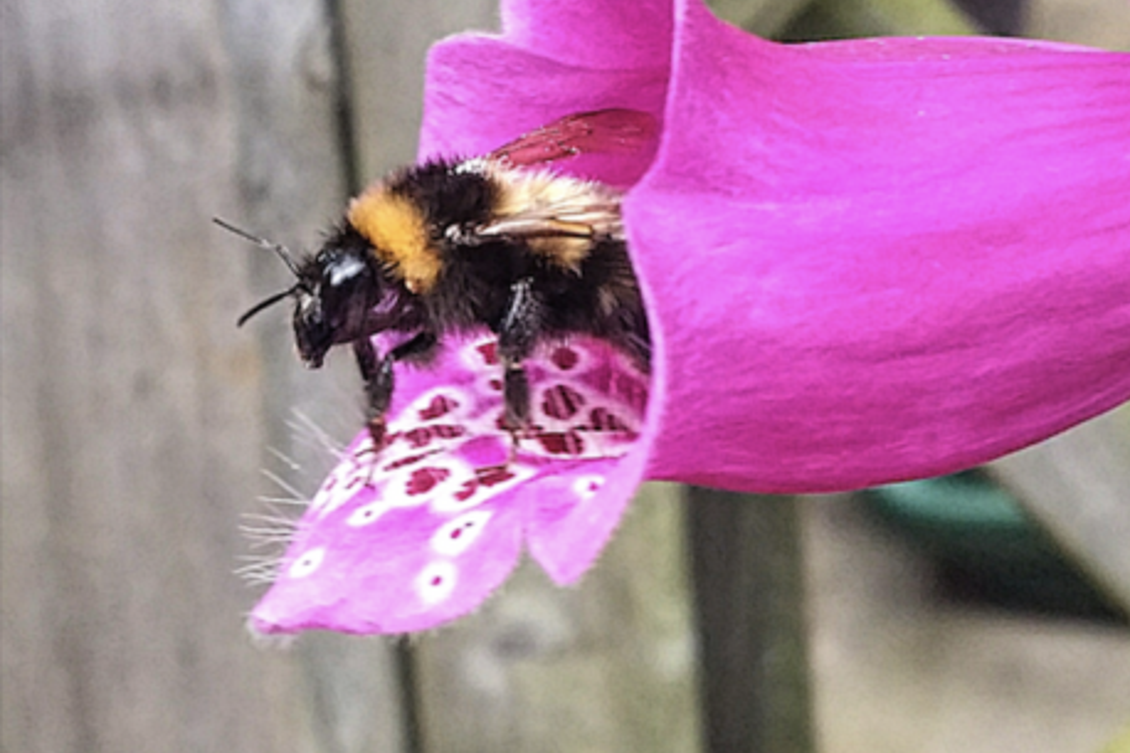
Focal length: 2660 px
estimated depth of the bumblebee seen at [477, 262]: 11.8 centimetres.
